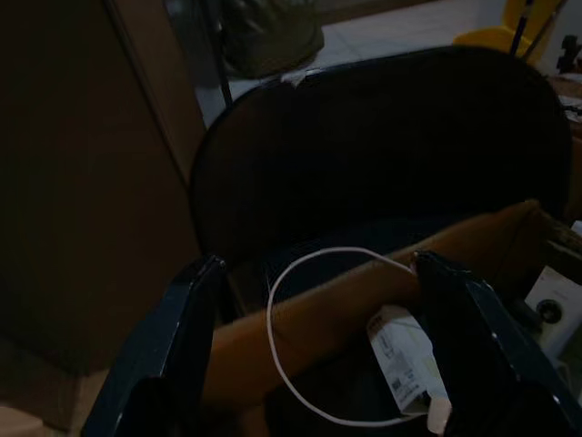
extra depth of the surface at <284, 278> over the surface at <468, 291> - 29.0 centimeters
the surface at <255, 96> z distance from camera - 34.4 centimeters
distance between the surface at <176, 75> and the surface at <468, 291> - 45.9 centimeters
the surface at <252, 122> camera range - 35.1 centimeters
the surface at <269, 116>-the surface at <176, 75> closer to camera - the surface at <269, 116>
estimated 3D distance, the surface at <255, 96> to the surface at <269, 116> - 2.2 centimeters
